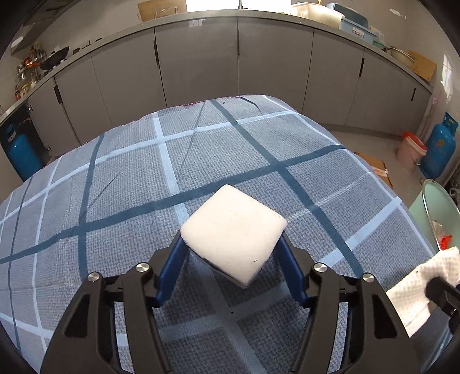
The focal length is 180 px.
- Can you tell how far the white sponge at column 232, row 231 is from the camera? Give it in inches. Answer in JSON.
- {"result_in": 4.2}
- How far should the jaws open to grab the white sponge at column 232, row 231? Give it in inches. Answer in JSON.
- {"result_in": 2.1}
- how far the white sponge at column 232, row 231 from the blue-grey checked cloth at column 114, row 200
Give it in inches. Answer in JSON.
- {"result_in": 4.9}
